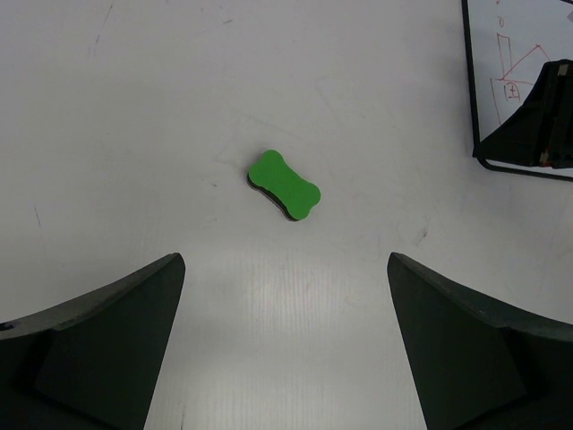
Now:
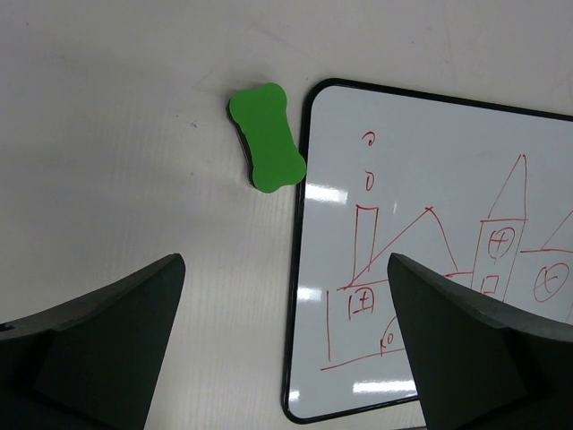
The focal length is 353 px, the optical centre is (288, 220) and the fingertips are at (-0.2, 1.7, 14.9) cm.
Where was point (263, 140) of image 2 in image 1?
[282, 187]
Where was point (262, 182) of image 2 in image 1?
[296, 212]
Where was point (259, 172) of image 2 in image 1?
[291, 207]
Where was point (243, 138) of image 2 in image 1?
[269, 193]
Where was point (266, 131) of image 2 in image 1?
[283, 181]
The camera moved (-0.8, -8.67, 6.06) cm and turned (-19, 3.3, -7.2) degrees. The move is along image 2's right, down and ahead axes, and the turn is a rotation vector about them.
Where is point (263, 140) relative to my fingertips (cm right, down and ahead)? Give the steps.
In image 1: (282, 187)
Lens distortion: small
Without the rotation = (282, 187) rotated by (19, -3.3, 7.2) degrees = (272, 58)
Shift in y = 58 − 140 = -82 px
Pixels from centre = 58 − 220 = -162 px
Depth = (focal length × move down − pixels from centre × move ahead) / shift = (353 × (-8.67) − (-162) × 6.06) / (-82) = (-3060.51 − (-981.72)) / (-82) = -2078.79 / (-82) = 25.4 cm
Right of the camera = (x − centre x) × depth / focal length = (263 − 288) × 25.4 / 353 = -1.8 cm
Down from the camera = (y − centre y) × depth / focal length = (140 − 220) × 25.4 / 353 = -5.8 cm
Offset = (right, down, depth) − fingertips = (-1.8, -5.8, 25.4) − (-0.2, 1.7, 14.9) = (-1.6, -7.5, 10.5) cm
Would closing now pinch that exact spot? no
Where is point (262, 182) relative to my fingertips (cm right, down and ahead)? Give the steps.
In image 1: (296, 212)
Lens distortion: small
Without the rotation = (296, 212) rotated by (19, -3.3, 7.2) degrees = (284, 90)
Shift in y = 90 − 182 = -92 px
Pixels from centre = 90 − 220 = -130 px
Depth = (focal length × move down − pixels from centre × move ahead) / shift = (353 × (-8.67) − (-130) × 6.06) / (-92) = (-3060.51 − (-787.8)) / (-92) = -2272.71 / (-92) = 24.7 cm
Right of the camera = (x − centre x) × depth / focal length = (262 − 288) × 24.7 / 353 = -1.8 cm
Down from the camera = (y − centre y) × depth / focal length = (182 − 220) × 24.7 / 353 = -2.7 cm
Offset = (right, down, depth) − fingertips = (-1.8, -2.7, 24.7) − (-0.2, 1.7, 14.9) = (-1.6, -4.4, 9.8) cm
Would closing now pinch that exact spot? no
